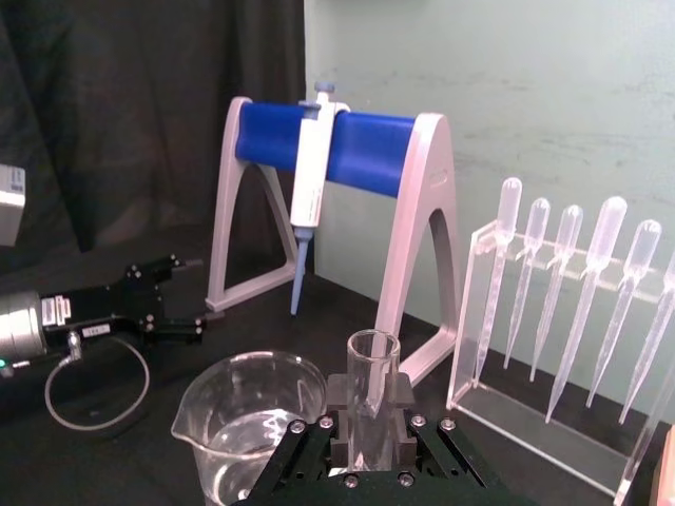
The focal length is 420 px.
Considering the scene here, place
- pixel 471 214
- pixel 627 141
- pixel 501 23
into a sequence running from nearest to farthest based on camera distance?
pixel 627 141 < pixel 501 23 < pixel 471 214

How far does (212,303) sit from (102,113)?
412 millimetres

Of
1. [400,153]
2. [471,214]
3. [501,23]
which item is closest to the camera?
[400,153]

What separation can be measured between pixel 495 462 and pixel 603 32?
575 millimetres

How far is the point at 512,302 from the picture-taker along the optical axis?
30.70 inches

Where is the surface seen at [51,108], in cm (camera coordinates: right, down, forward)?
(-45.6, -23.3, 65.7)

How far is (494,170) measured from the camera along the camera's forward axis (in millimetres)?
727

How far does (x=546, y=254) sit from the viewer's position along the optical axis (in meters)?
0.310

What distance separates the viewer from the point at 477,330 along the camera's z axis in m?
0.381

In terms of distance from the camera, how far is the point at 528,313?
0.764 m

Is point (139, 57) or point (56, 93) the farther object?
point (139, 57)

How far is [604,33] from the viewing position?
0.564 meters

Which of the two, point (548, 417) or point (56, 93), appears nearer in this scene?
point (548, 417)

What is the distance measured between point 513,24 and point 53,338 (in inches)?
28.53

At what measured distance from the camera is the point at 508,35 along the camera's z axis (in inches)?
25.30

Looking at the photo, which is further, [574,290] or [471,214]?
[471,214]

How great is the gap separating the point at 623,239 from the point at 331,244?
630 millimetres

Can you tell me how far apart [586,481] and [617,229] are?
0.704 ft

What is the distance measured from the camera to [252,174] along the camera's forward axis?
934mm

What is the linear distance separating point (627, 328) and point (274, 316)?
565 mm

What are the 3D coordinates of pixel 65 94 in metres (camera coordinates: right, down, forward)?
(-0.439, -0.259, 0.667)

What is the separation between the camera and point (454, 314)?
1.562ft

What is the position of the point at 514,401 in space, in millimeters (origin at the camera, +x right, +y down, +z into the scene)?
(176, 146, 409)
